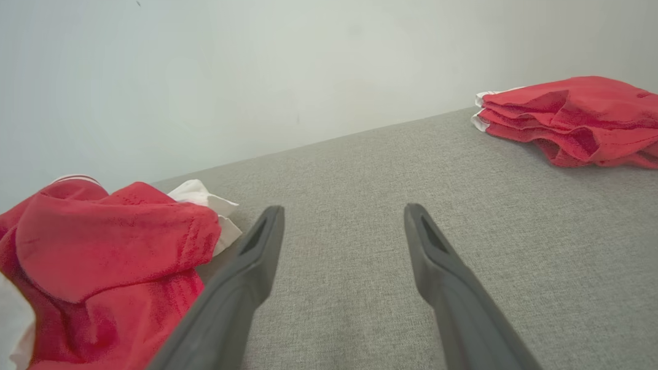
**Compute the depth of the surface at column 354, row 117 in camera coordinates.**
~57.5 cm

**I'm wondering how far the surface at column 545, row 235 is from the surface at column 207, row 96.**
~57.6 cm

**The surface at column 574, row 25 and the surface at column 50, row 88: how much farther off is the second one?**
~13.8 cm

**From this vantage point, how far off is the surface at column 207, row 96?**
~58.4 cm

